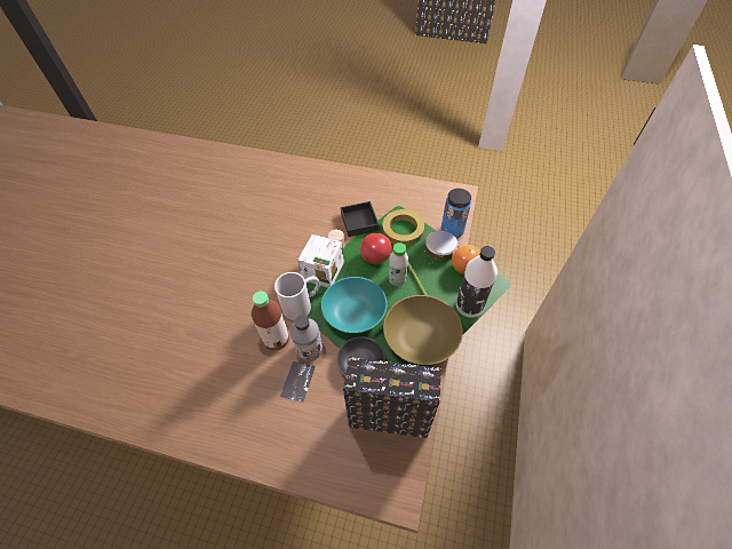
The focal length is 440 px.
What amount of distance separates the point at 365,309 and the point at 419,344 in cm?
15.8

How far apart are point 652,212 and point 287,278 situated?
80.6 cm

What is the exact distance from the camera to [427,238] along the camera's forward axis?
117.7 centimetres

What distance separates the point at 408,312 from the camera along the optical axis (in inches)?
42.05

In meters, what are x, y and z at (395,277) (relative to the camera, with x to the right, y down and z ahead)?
(0.072, 0.007, 1.102)

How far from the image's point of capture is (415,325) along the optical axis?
1.061 m

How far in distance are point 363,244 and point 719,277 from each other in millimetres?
717

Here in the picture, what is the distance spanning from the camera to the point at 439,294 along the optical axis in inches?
43.89

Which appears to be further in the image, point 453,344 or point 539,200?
point 539,200

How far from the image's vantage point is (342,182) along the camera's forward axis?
1.356m

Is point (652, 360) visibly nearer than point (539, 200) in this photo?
Yes

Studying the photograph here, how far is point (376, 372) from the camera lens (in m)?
0.770

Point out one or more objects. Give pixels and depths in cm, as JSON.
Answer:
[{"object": "bowl", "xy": [423, 329], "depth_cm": 105.3}, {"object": "bottle", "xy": [477, 283], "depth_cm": 95.9}]

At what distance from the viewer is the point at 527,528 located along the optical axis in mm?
1316

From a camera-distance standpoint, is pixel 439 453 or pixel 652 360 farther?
pixel 439 453

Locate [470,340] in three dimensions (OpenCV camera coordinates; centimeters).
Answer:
(44.8, 28.2, 190.5)

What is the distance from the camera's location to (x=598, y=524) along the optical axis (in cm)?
87.9

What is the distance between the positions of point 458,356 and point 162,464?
1.208m
